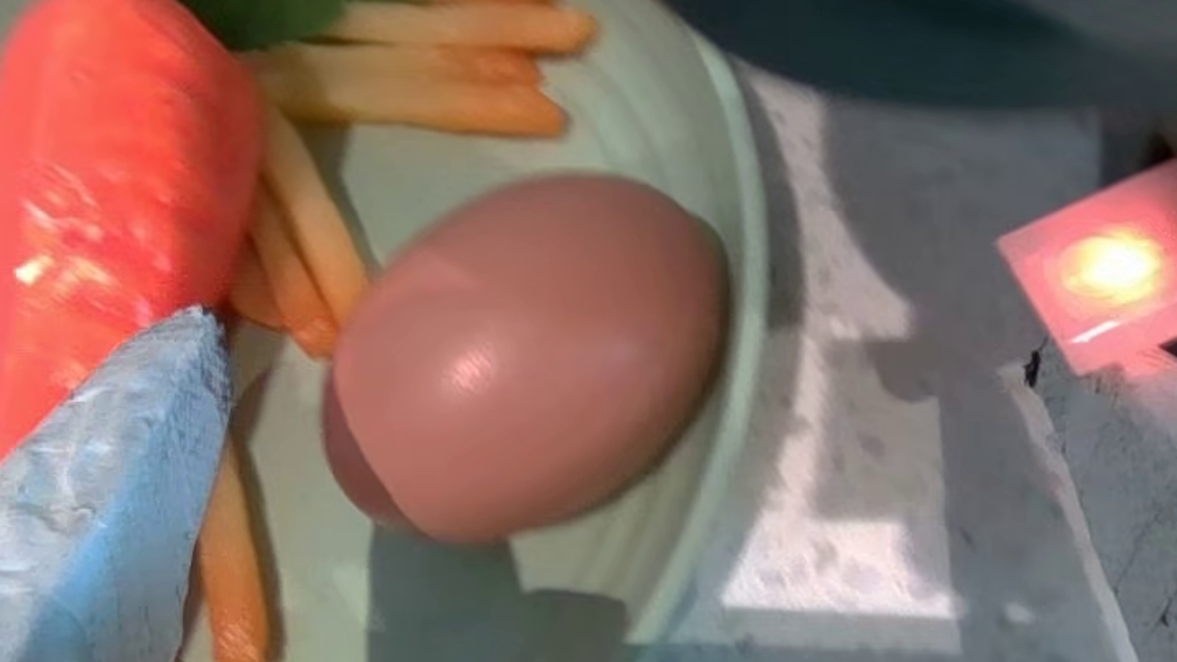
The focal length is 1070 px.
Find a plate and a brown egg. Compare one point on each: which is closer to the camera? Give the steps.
Plate: at (458, 648), depth ≈ 16.2 cm
Brown egg: at (524, 359), depth ≈ 13.9 cm
Depths: 13.9 < 16.2
Closer to the camera: brown egg
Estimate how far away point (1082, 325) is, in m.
0.110
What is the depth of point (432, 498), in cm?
14.2
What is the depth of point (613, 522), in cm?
15.6
